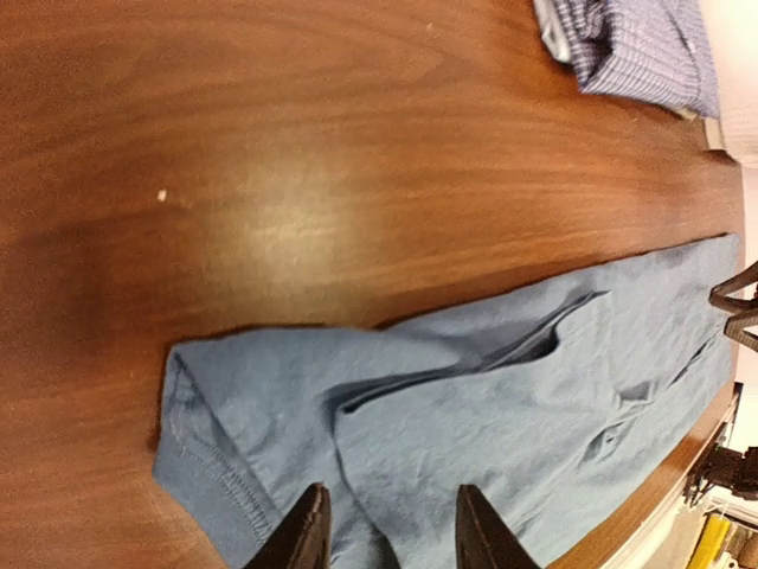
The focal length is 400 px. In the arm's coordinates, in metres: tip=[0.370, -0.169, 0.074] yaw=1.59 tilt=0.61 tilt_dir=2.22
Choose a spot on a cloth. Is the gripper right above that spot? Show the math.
Cloth: pixel (546, 394)
Where the gripper would land: (316, 425)
Error right in the image ≈ 0.136 m
Error up in the image ≈ -0.013 m, after correcting for the viewing angle (in raw pixels, the point is above the landing spot)
Image right, in the arm's axes = (cos(yaw), sin(yaw)) = (cos(1.59), sin(1.59)) = (-0.019, 1.000)
Image up, in the arm's axes = (-sin(yaw), cos(yaw)) = (-1.000, -0.019)
Move = error right · image right + error up · image up = 0.136 · (-0.019, 1.000) + (-0.013) · (-1.000, -0.019) = (0.010, 0.136) m
New position = tip + move = (0.370, -0.169) + (0.010, 0.136) = (0.380, -0.033) m
Length of the move = √(0.010² + 0.136²) = 0.136 m
Lined up (within 0.02 m)? 0.136 ≥ 0.02, so no
